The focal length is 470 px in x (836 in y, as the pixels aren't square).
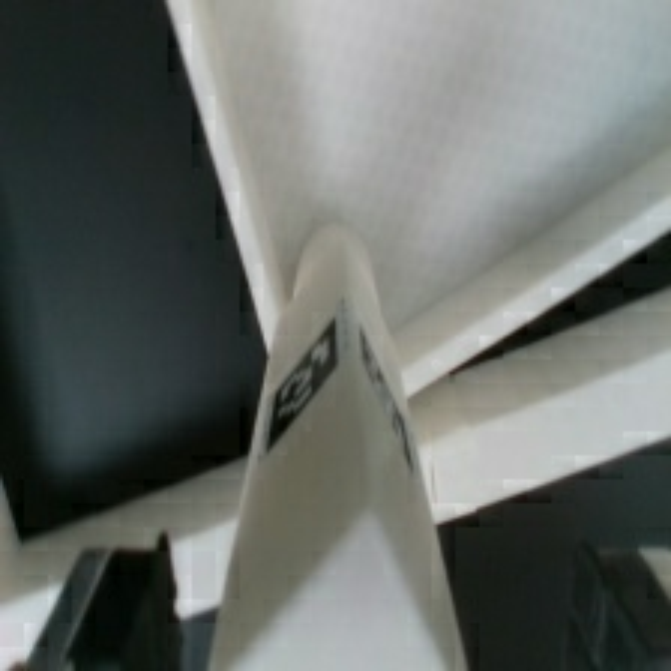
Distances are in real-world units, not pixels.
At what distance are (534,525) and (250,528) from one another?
0.582 feet

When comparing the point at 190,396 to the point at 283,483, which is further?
the point at 190,396

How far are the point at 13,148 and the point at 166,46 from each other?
0.067 m

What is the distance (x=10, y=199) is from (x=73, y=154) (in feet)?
0.096

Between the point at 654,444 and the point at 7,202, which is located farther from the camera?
the point at 654,444

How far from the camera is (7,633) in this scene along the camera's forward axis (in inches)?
7.60

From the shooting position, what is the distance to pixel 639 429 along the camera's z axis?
18.6cm

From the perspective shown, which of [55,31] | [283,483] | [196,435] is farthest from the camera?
[196,435]

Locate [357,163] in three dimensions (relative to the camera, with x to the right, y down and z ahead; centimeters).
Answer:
(0.7, -3.8, 19.1)

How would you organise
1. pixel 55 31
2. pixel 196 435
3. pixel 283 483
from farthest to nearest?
pixel 196 435 > pixel 55 31 > pixel 283 483

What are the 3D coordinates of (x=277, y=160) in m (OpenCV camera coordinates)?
(-0.025, -0.038, 0.190)

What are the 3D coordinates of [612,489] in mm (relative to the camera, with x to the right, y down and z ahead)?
(128, 42, 223)

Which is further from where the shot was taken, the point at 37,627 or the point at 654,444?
the point at 654,444

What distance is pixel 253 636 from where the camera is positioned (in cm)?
7.0

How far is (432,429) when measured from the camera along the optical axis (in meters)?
0.189

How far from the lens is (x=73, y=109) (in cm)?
18.7

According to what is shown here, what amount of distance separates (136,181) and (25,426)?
0.083 meters

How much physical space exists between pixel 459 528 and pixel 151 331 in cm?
15.0

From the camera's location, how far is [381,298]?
201 millimetres

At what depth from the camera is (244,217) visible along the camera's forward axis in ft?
0.552

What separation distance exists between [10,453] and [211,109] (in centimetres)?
13.7

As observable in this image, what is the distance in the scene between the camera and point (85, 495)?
0.217 meters

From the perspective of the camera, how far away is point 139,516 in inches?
8.24
